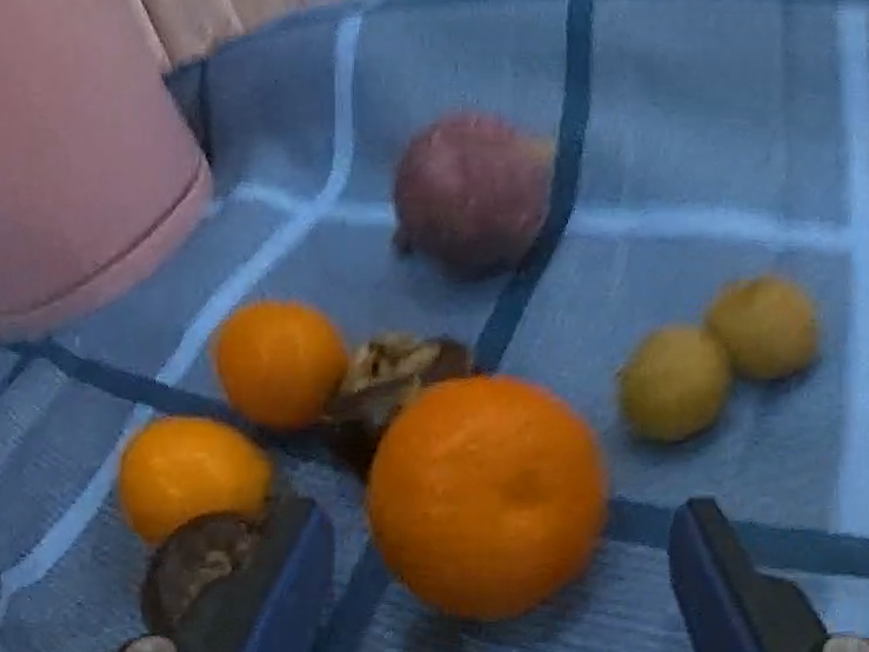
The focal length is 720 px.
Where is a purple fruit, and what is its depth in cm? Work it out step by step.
Pixel: (470, 208)
Endpoints: (398, 160), (543, 229)
Size in pixels = √((543 − 398)² + (229 − 160)²) = 161 px
Physical size ≈ 4.8 cm
Depth = focal length × physical size ÷ size in pixels = 720 × 4.8 ÷ 161 = 21.5 cm
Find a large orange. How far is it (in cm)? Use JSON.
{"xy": [481, 492], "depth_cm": 12.3}
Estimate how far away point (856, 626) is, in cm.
12.0
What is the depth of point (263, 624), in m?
0.079
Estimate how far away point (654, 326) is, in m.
0.195
